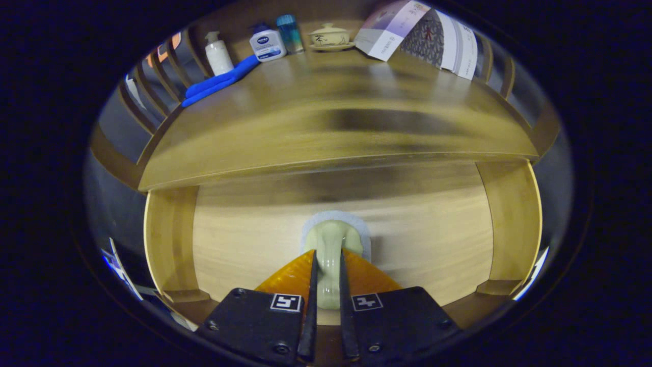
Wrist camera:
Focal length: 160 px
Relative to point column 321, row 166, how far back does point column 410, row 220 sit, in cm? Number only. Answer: 7.9
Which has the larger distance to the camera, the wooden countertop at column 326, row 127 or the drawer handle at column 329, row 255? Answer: drawer handle
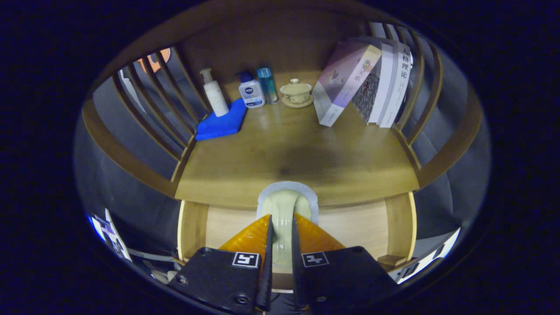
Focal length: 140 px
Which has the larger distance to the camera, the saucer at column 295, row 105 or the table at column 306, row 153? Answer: saucer
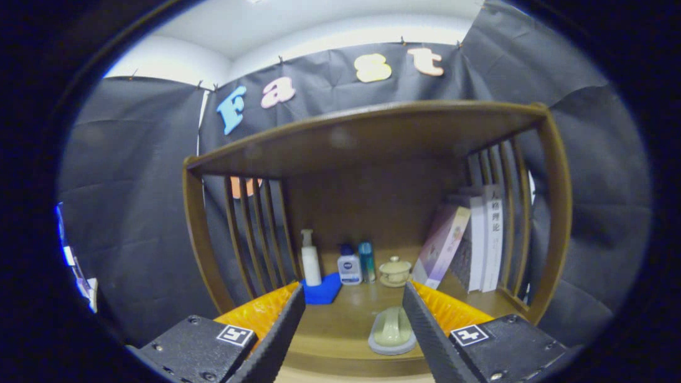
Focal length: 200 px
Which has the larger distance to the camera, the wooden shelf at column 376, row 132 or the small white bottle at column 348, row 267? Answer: small white bottle
